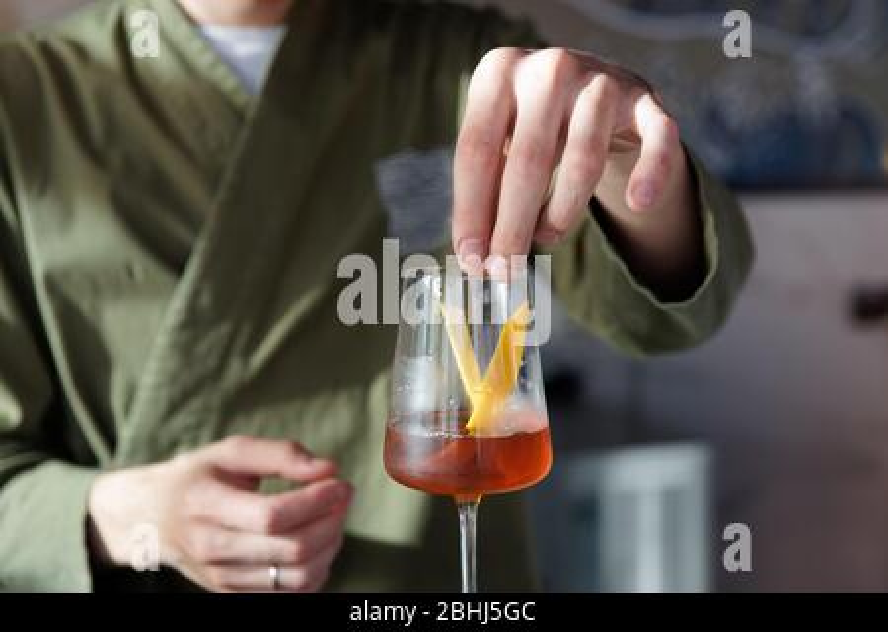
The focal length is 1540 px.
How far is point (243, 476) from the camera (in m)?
0.939
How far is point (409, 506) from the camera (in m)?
1.070
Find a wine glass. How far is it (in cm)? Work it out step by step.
Pixel: (468, 392)
Opposite edges: (464, 273), (472, 589)
Span in pixels = sqrt((472 - 464)^2 + (589 - 273)^2) = 316 px
Physical span ≈ 16.4 cm
Depth = focal length * physical span / span in pixels = 1540 * 16.4 / 316 = 79.9 cm
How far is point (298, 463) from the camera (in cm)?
93.1
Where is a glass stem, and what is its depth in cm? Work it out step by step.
Pixel: (468, 542)
Opposite edges: (466, 498), (468, 591)
Span in pixels = sqrt((468 - 466)^2 + (591 - 498)^2) = 93 px
Physical span ≈ 4.9 cm
Depth = focal length * physical span / span in pixels = 1540 * 4.9 / 93 = 81.1 cm
